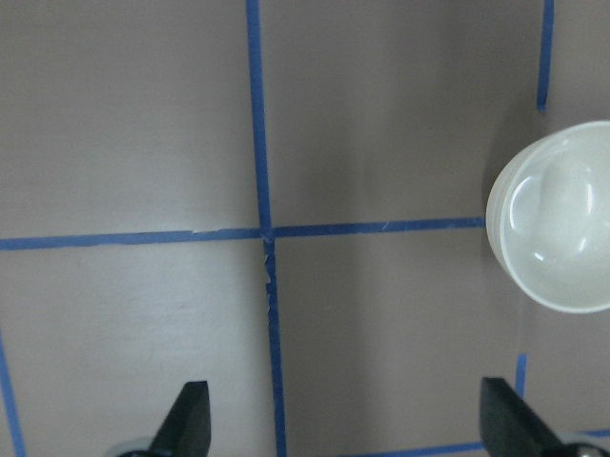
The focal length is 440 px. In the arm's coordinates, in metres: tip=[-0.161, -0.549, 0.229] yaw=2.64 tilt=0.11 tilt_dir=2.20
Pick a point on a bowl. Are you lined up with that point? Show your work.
Bowl: at (547, 218)
Where the gripper would land: (297, 254)
Offset right in the image: about 0.225 m
Offset up in the image: about 0.026 m
Image right, in the arm's axes = (cos(yaw), sin(yaw)) = (cos(2.64), sin(2.64)) = (-0.877, 0.481)
Image up, in the arm's axes = (-sin(yaw), cos(yaw)) = (-0.481, -0.877)
Move = offset right * image right + offset up * image up = 0.225 * (-0.877, 0.481) + 0.026 * (-0.481, -0.877) = (-0.210, 0.085) m
Target = tip + move = (-0.161, -0.549) + (-0.210, 0.085) = (-0.371, -0.464) m
Distance to move = sqrt((-0.210)^2 + 0.085^2) = 0.227 m
Lined up (within 0.02 m)? 0.227 >= 0.02, so no
